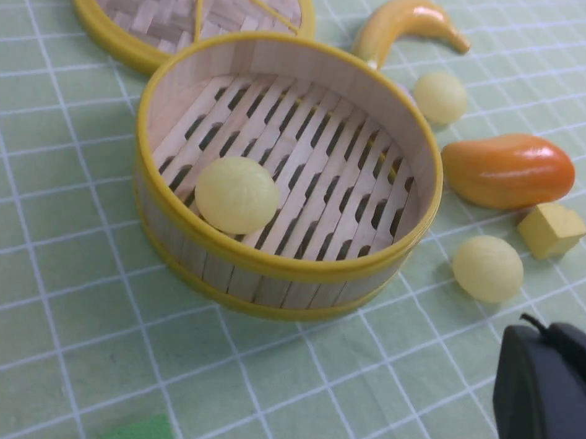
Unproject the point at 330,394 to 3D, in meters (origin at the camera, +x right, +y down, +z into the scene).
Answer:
(0.024, 0.113, 0.358)

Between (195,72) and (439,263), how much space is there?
243mm

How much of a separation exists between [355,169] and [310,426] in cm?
20.0

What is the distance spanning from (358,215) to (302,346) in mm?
110

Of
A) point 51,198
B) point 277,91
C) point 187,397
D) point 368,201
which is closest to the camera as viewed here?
point 187,397

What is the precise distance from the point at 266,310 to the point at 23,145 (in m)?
0.214

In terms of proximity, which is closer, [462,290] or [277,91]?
[462,290]

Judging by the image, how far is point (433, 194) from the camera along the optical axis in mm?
405

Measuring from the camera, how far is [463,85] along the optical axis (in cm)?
60.1

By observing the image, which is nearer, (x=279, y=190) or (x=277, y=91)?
(x=279, y=190)

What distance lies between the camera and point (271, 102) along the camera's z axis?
1.529ft

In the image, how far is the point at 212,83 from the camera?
1.497 feet

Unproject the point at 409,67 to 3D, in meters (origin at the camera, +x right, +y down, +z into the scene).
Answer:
(0.125, -0.163, 0.594)

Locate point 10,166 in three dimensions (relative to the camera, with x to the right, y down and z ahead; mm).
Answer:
(-196, -37, 402)

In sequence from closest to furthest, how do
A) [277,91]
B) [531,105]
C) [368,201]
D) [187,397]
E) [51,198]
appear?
[187,397]
[51,198]
[368,201]
[277,91]
[531,105]

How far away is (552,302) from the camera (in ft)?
1.477

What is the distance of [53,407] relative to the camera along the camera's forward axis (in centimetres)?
31.6

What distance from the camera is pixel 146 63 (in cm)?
47.3

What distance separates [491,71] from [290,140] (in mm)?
312

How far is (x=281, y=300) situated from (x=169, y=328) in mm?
73

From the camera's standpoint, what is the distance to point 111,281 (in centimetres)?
36.9

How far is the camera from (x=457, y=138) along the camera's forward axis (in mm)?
544

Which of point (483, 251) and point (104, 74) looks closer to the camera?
point (483, 251)
